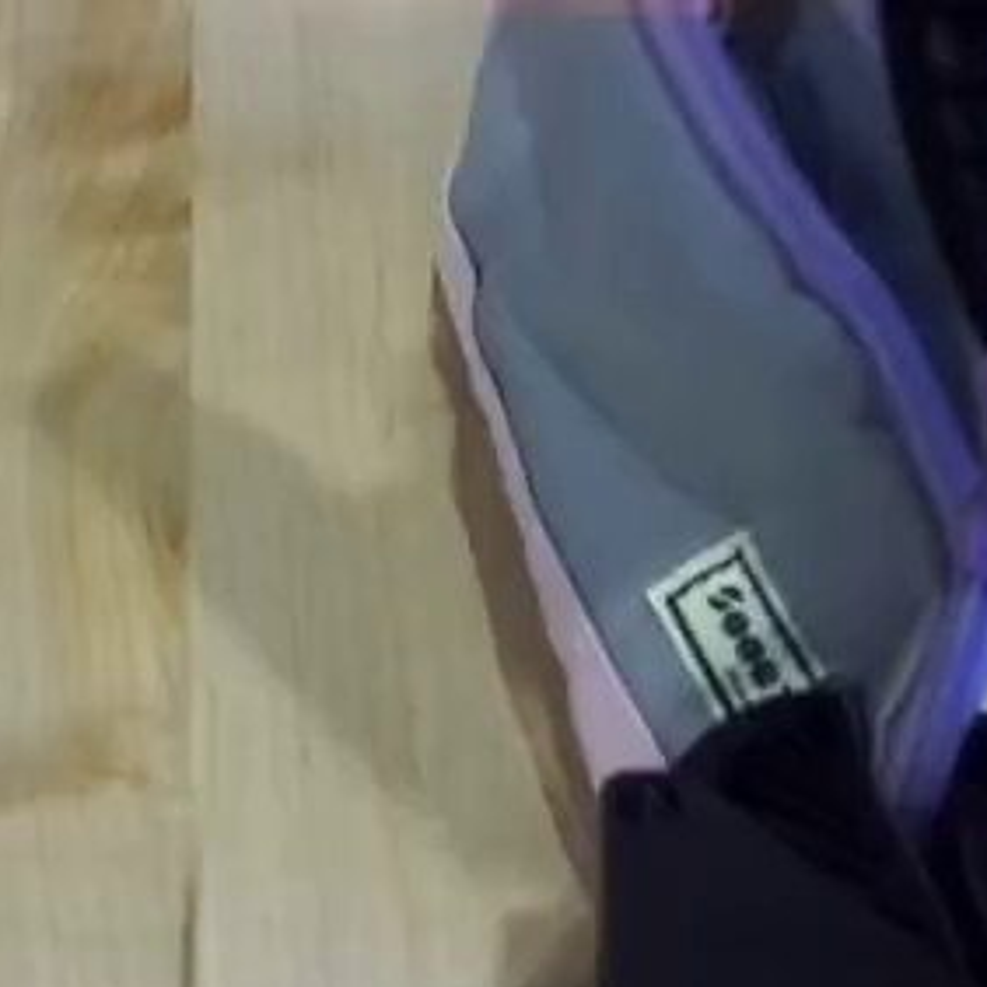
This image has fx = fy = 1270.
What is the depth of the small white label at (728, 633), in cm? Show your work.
Real span ≈ 1.8 cm
Edges: (684, 658), (783, 605)
Span in pixels = √((783 − 684)² + (658 − 605)²) = 112 px
Depth = focal length × real span ÷ span in pixels = 1270 × 1.8 ÷ 112 = 20.4 cm
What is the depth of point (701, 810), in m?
0.161
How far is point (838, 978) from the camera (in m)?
0.136
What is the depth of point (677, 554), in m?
0.205
